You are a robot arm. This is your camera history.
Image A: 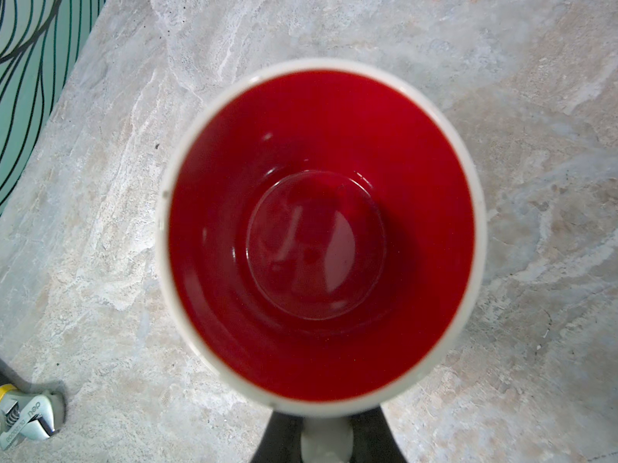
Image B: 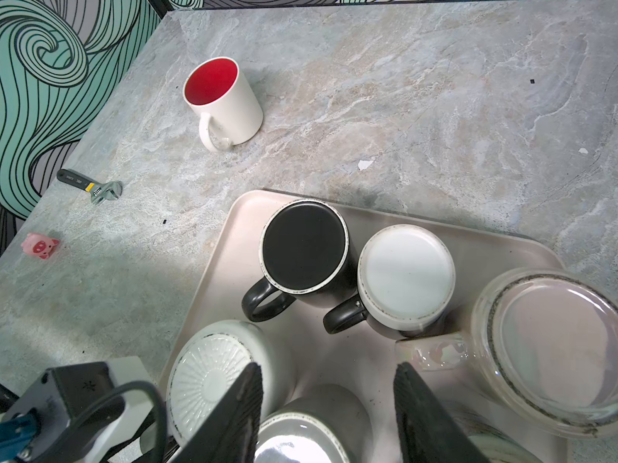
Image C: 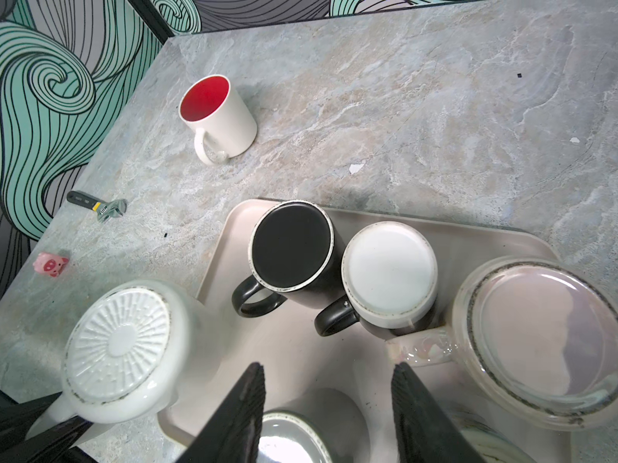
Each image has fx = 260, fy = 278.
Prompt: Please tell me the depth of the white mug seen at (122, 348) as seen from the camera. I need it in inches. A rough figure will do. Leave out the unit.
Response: 8

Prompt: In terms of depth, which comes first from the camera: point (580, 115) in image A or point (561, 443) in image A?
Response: point (561, 443) in image A

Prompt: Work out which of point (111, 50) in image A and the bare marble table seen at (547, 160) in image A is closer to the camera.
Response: bare marble table seen at (547, 160) in image A

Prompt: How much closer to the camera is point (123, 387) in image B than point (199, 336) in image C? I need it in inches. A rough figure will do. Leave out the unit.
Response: 3

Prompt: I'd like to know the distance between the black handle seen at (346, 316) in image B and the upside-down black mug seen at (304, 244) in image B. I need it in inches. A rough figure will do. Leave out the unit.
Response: 3

